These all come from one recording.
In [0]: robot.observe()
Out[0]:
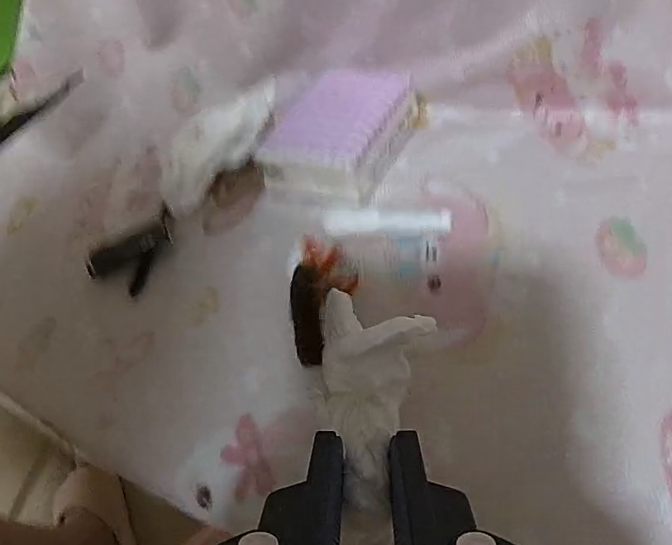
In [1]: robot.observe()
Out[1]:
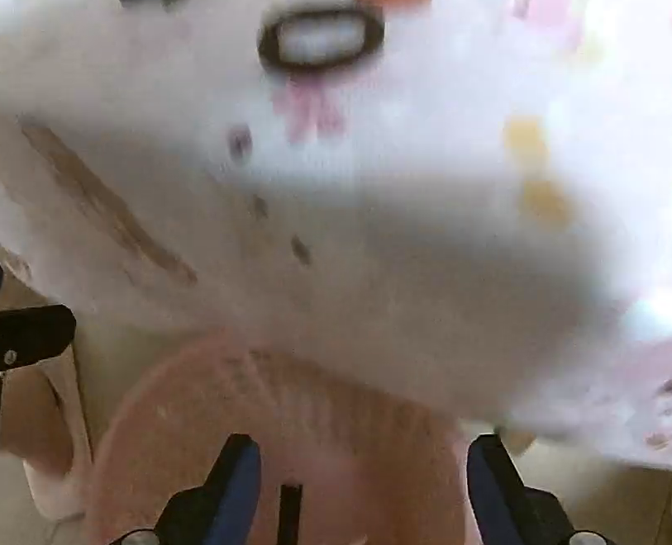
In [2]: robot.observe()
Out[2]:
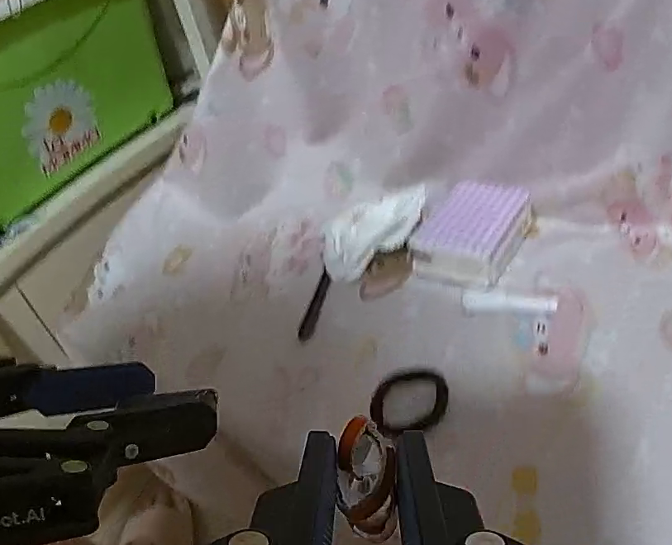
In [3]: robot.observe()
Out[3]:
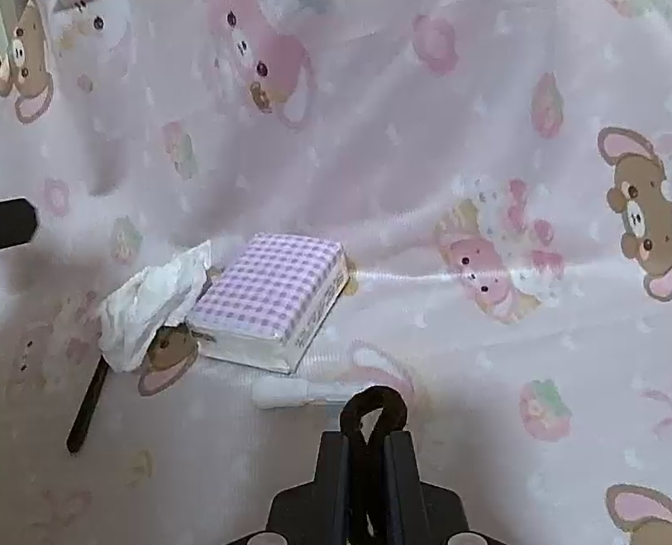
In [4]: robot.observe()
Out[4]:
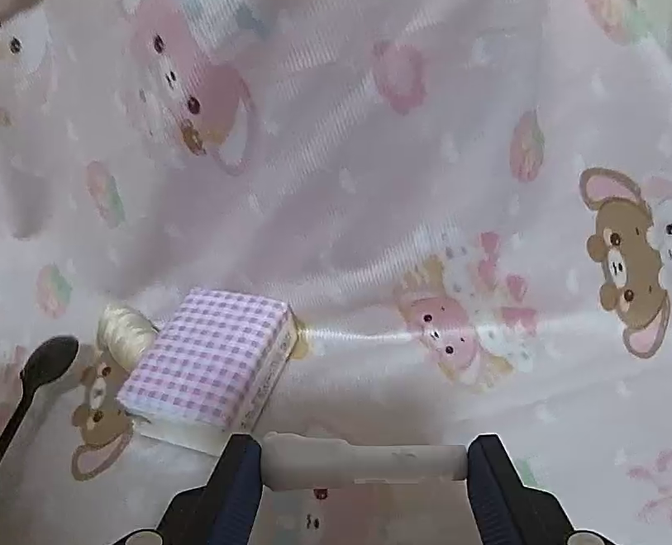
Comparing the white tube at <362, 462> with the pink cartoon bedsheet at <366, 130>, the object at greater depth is the pink cartoon bedsheet.
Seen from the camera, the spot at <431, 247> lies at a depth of 209 millimetres.
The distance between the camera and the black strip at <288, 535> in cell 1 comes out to 440 millimetres.
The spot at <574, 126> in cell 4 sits 199 millimetres from the camera.
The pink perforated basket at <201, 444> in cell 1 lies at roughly 377 millimetres from the camera.
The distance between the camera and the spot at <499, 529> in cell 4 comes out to 86 millimetres.
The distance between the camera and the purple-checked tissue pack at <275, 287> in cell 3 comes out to 234 millimetres.
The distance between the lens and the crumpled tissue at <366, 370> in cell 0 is 139 millimetres.
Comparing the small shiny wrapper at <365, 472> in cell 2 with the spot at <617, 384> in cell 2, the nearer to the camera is the small shiny wrapper at <365, 472> in cell 2.
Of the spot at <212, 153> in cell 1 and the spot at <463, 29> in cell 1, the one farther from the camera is the spot at <463, 29> in cell 1.
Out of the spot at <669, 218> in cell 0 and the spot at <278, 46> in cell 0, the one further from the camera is the spot at <278, 46> in cell 0.
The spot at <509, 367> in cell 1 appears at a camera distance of 132 millimetres.
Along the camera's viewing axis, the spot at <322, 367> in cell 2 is 268 millimetres out.
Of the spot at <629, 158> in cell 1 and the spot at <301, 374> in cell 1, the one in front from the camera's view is the spot at <629, 158> in cell 1.
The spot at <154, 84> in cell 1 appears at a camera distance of 141 millimetres.
